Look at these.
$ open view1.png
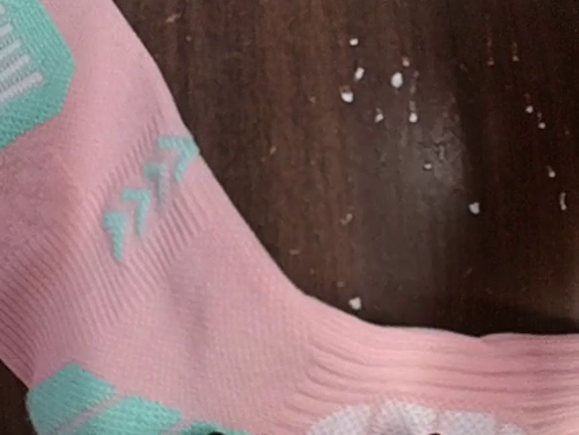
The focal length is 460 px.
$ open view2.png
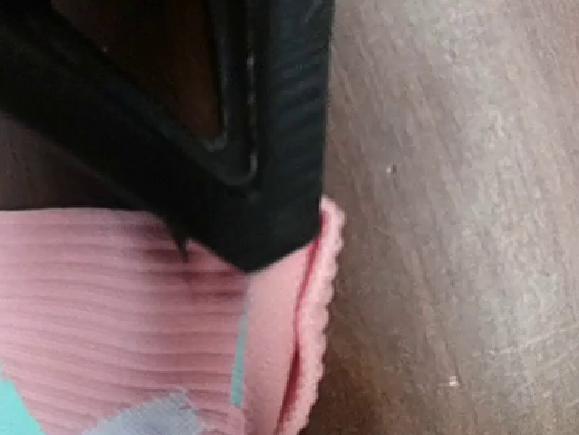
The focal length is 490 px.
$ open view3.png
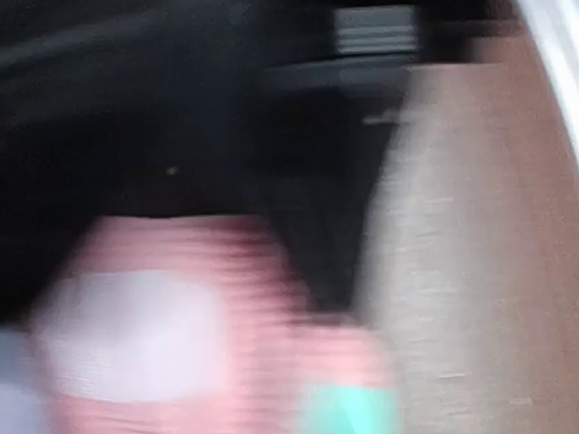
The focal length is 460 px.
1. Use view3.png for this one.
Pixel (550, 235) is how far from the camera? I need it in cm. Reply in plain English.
Approximately 17 cm.
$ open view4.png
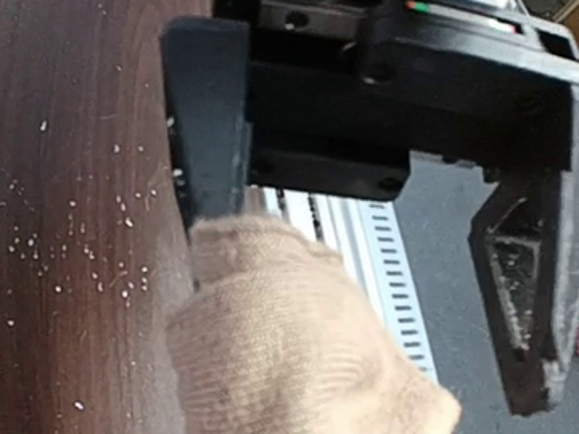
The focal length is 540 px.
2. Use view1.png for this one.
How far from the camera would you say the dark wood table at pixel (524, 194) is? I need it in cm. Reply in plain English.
Around 12 cm.
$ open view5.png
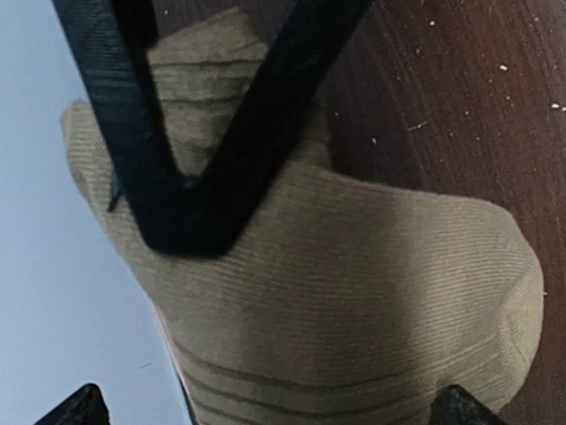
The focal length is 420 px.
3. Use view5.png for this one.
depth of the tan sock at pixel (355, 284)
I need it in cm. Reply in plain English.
Somewhere near 8 cm.
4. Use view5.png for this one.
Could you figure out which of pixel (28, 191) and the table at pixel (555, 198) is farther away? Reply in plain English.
The farther one is pixel (28, 191).
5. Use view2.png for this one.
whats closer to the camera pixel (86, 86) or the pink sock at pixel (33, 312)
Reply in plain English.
Should be pixel (86, 86).
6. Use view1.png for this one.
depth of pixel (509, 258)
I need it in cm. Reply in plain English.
I'd estimate 12 cm.
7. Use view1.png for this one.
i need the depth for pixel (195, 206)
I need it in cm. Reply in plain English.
The depth is 11 cm.
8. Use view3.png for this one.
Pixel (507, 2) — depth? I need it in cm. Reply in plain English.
19 cm or so.
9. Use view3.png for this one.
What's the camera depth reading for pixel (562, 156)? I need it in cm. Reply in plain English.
About 17 cm from the camera.
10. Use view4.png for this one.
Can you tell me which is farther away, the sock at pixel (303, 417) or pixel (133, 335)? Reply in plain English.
It's pixel (133, 335).
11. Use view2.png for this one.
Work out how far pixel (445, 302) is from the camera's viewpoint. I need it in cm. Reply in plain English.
Maybe 10 cm.
